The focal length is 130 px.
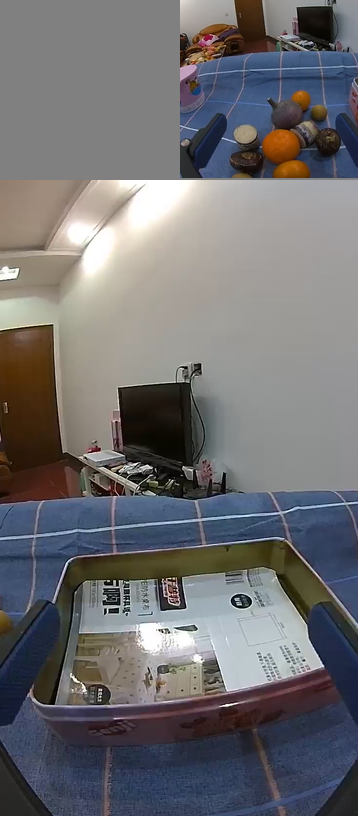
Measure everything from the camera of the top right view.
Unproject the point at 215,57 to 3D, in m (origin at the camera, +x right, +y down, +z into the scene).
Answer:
(-0.764, -0.422, 1.711)

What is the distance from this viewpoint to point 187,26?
3.240 m

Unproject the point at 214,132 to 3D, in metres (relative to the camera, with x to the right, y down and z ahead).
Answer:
(-0.040, 0.032, 0.086)

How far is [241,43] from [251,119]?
315.6cm

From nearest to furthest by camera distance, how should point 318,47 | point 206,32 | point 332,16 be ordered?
point 332,16 → point 318,47 → point 206,32

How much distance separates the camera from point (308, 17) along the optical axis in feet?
5.219

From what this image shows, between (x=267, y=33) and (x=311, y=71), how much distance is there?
14.349ft

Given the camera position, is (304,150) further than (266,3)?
No

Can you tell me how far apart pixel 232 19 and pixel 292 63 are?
13.717 feet

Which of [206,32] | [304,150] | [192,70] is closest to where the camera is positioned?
[304,150]

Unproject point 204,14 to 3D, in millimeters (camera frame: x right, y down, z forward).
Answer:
(-2079, -2245, 3280)

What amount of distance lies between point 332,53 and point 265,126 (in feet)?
0.728

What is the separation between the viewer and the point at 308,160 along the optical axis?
0.491 ft

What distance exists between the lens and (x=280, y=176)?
11.8 centimetres

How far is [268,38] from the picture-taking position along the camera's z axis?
13.892ft

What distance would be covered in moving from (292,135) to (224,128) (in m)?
0.089

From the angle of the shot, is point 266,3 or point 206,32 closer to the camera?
point 206,32

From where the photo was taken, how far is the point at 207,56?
69.26 inches

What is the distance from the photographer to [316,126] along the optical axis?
0.165m

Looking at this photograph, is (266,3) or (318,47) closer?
(318,47)

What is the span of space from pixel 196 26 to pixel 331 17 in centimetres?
390.0

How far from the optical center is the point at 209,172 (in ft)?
0.471

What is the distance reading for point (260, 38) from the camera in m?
4.291
